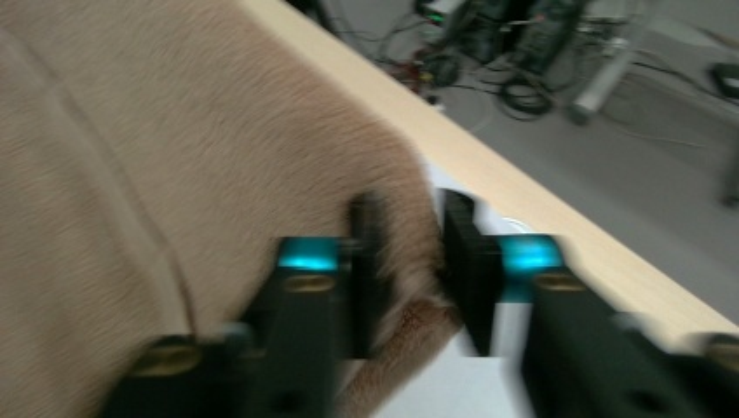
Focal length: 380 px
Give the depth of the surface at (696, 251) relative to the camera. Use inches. 44.7 in
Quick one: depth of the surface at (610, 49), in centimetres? 169.1 cm
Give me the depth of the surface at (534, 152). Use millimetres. 1326 mm
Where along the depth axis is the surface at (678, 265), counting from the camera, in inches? 43.5 in
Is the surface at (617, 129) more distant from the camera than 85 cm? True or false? True
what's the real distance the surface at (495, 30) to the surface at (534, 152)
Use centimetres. 53.5 cm
